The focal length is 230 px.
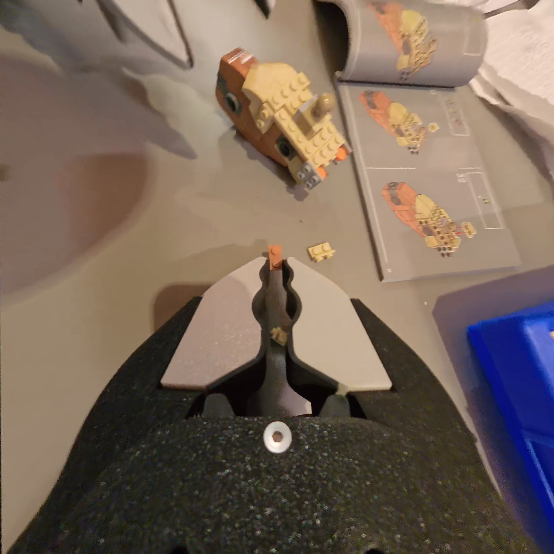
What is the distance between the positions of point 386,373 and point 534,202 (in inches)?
10.66

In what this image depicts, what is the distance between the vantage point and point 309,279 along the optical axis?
0.107m

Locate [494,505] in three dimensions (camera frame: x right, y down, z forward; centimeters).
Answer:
(4.2, 4.4, 4.4)

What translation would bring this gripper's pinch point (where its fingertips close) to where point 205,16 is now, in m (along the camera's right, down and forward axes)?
(-0.065, -0.228, 0.067)

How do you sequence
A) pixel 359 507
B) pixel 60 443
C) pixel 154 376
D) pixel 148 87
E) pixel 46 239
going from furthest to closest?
pixel 148 87, pixel 46 239, pixel 60 443, pixel 154 376, pixel 359 507

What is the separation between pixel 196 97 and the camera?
0.189m

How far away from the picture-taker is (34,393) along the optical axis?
125 millimetres

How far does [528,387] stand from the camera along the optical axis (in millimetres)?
124

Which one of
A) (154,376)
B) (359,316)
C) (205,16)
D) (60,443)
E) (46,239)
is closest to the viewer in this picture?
(154,376)

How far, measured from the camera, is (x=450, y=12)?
0.197 m

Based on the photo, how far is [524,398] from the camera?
12.7 cm

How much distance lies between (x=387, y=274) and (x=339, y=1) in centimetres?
22.8

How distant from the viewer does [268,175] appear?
18.1 centimetres

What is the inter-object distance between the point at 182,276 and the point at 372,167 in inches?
6.78

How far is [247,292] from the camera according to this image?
0.321 feet

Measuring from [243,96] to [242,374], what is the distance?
0.171m

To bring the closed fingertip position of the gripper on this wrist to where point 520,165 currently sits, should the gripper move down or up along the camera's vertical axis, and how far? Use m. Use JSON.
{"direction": "up", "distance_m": 0.097}

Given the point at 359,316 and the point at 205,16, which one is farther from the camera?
the point at 205,16

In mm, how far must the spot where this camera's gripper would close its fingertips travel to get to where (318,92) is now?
174

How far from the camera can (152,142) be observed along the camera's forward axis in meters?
0.173

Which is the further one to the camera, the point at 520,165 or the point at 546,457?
the point at 520,165

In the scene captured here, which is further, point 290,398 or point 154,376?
point 290,398

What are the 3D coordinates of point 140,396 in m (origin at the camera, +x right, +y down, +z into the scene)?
(-0.035, 0.031, 0.060)

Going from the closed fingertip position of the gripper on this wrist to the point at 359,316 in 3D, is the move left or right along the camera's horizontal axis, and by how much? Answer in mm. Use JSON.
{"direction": "right", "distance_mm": 31}

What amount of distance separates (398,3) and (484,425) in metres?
0.335

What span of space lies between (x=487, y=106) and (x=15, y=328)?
1.413ft

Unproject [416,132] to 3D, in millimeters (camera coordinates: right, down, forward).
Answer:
(125, -130, 209)
